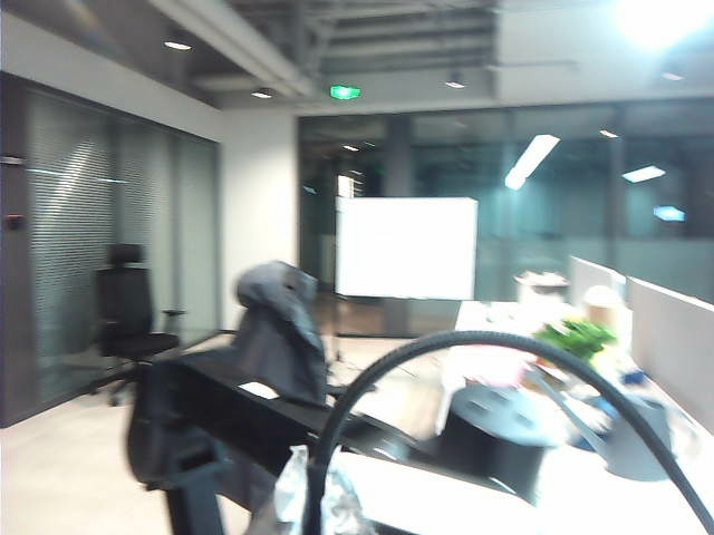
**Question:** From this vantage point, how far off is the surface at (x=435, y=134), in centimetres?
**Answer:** 451 cm

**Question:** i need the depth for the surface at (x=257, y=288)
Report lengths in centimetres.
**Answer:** 148 cm

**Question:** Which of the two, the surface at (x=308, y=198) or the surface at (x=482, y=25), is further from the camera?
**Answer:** the surface at (x=308, y=198)

